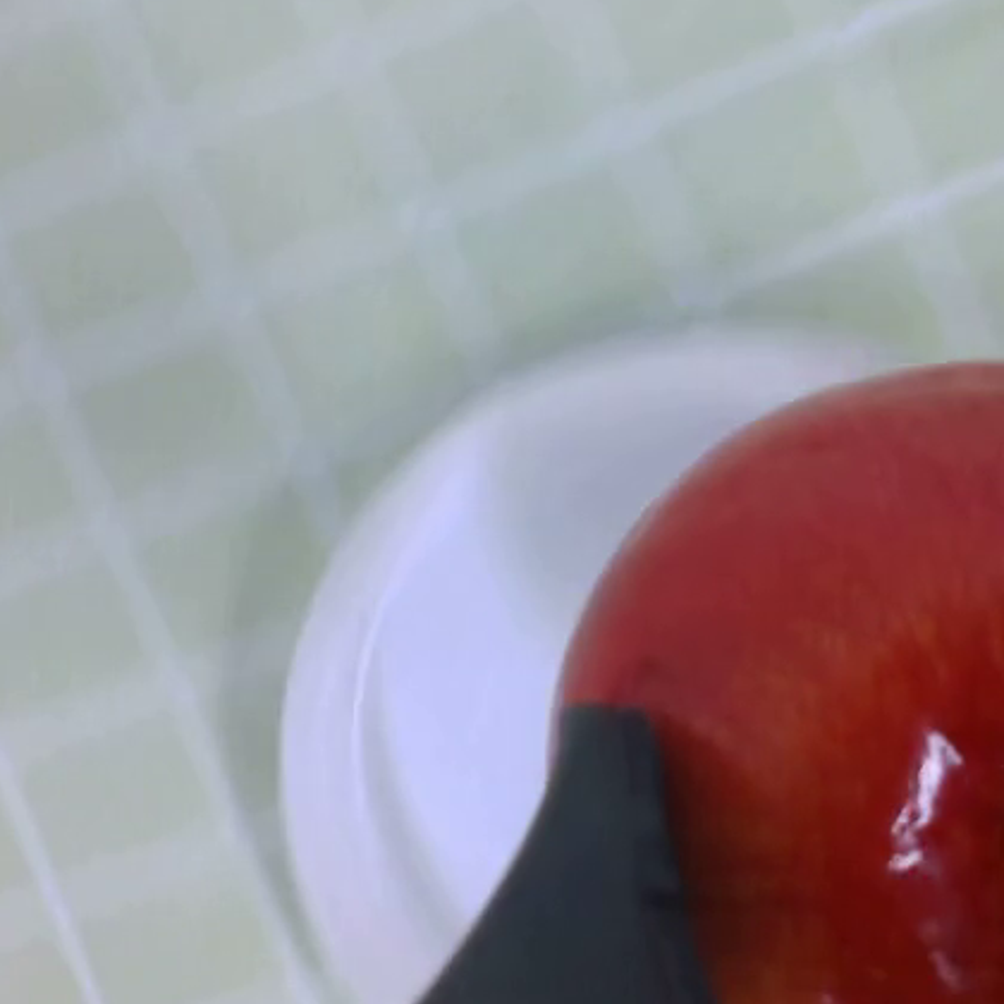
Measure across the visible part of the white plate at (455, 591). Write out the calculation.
Actual size: about 14.5 cm
Opposite edges: (296, 885), (703, 329)
Apparent size = sqrt((703 - 296)^2 + (885 - 329)^2) = 689 px
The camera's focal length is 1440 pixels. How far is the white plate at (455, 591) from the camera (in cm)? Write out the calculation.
Depth = focal length * actual size / apparent size = 1440 * 14.5 / 689 = 30.3 cm
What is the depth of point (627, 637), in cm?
11.3
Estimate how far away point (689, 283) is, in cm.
31.0
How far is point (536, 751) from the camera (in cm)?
31.4
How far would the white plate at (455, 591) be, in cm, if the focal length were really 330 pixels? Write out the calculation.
Depth = focal length * actual size / apparent size = 330 * 14.5 / 689 = 6.9 cm
